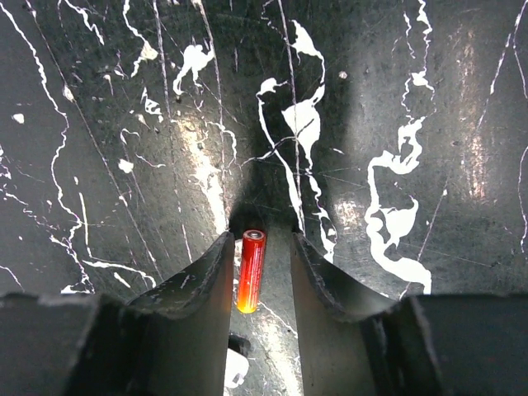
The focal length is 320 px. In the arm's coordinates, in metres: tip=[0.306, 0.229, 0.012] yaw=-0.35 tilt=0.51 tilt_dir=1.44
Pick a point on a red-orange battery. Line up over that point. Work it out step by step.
Red-orange battery: pixel (253, 239)
Where the gripper would land: (263, 243)
Gap right in the image ≈ -0.004 m
Gap up in the image ≈ 0.004 m
Image right, in the arm's axes = (cos(yaw), sin(yaw)) = (cos(-0.35), sin(-0.35)) = (0.939, -0.343)
Image up, in the arm's axes = (-sin(yaw), cos(yaw)) = (0.343, 0.939)
Move = gap right × image right + gap up × image up = -0.004 × (0.939, -0.343) + 0.004 × (0.343, 0.939) = (-0.002, 0.005) m
Goal = tip + move = (0.306, 0.229) + (-0.002, 0.005) = (0.304, 0.234) m
Distance to move = √((-0.002)² + 0.005²) = 0.005 m
Lined up before the move (within 0.02 m)? 0.005 < 0.02, so yes
